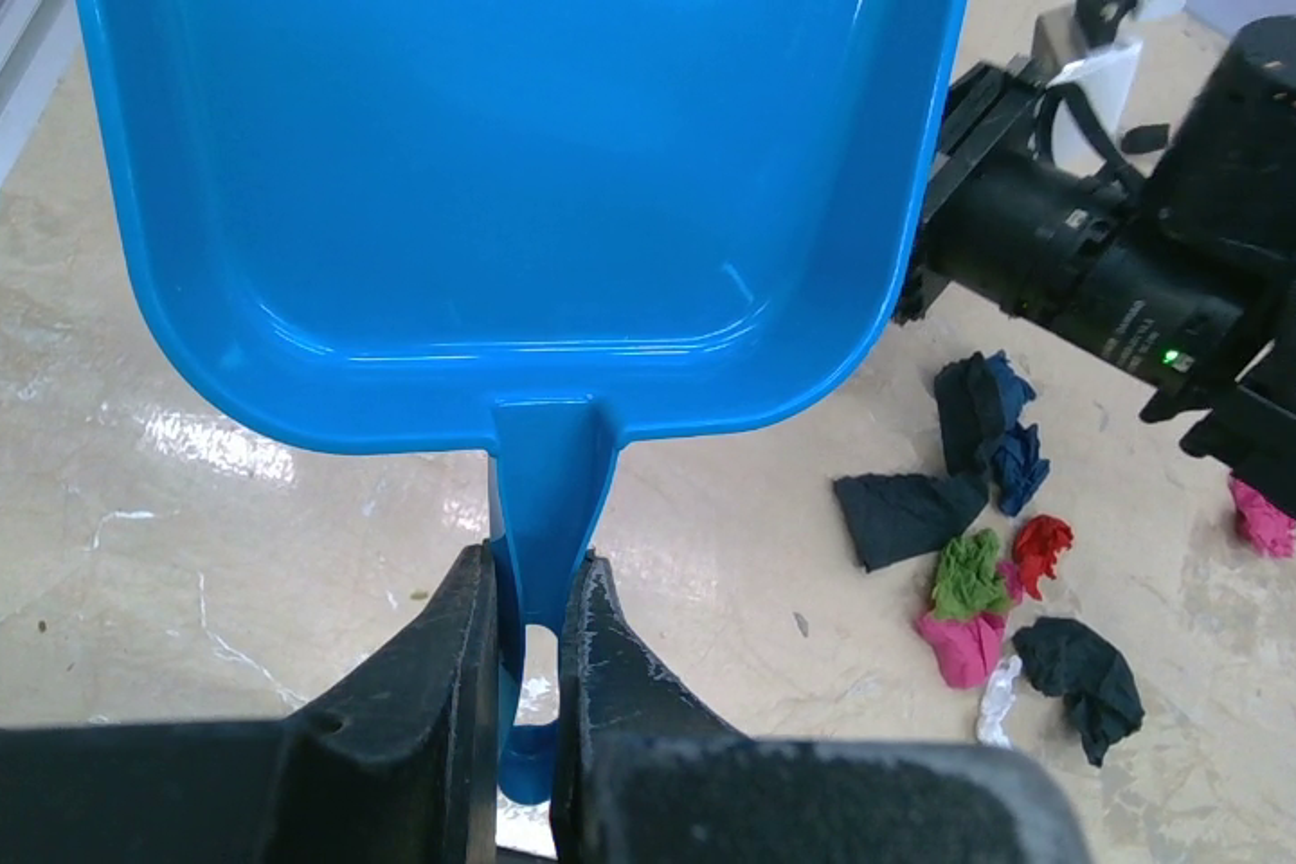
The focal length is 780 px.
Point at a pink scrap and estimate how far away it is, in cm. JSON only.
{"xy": [1259, 531], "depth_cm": 50.5}
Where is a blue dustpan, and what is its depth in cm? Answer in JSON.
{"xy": [517, 225], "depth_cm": 12.9}
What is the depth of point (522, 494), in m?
0.126
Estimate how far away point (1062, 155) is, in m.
0.330
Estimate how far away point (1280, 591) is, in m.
0.531
